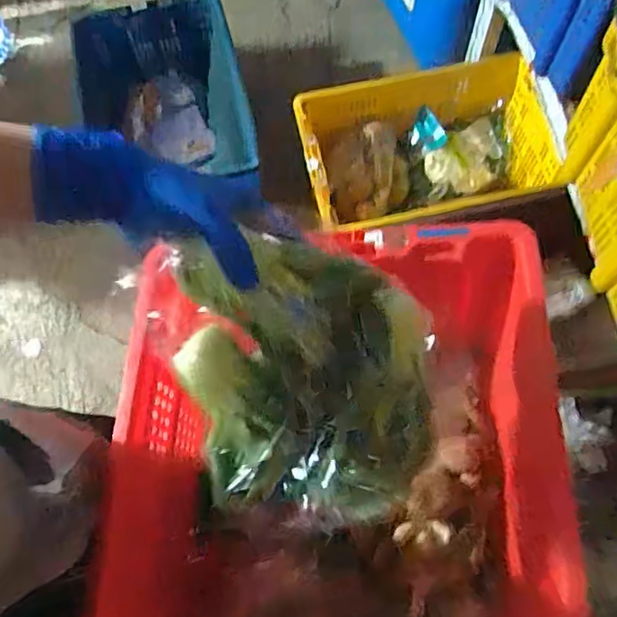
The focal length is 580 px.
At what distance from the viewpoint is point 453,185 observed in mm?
1598

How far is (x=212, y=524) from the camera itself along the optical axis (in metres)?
0.669

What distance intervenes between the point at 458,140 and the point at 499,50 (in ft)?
0.821

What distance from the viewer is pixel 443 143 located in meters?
1.637

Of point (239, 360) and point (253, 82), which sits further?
point (253, 82)

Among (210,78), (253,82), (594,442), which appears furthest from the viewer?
(253,82)

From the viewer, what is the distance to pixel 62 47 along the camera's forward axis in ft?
6.941

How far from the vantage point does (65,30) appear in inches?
82.96

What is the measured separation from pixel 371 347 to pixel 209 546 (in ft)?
1.192

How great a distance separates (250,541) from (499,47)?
1345 millimetres

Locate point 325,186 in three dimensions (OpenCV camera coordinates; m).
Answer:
(0.043, -0.298, 1.410)

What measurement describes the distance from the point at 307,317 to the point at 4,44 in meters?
2.133

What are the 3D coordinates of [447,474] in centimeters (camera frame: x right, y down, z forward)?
(15.6, 18.6, 64.7)

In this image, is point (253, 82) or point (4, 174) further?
point (253, 82)

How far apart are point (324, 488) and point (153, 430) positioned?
225 mm

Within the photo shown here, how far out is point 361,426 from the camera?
0.445m

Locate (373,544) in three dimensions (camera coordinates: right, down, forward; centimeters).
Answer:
(7.3, 26.4, 64.7)

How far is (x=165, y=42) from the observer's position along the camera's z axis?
1.668 metres

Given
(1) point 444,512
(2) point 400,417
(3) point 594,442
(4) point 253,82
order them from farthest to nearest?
(4) point 253,82
(3) point 594,442
(1) point 444,512
(2) point 400,417

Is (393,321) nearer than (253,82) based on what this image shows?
Yes

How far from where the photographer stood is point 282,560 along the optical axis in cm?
65.6

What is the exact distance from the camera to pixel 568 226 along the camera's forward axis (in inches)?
55.39

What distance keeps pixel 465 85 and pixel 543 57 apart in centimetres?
45.1
